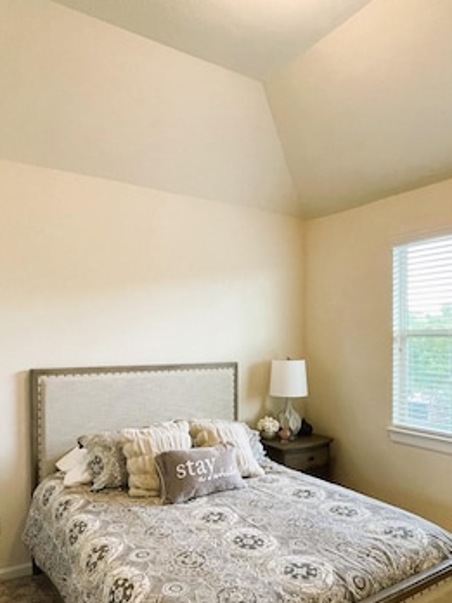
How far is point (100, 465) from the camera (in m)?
2.635
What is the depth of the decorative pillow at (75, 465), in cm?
271.9
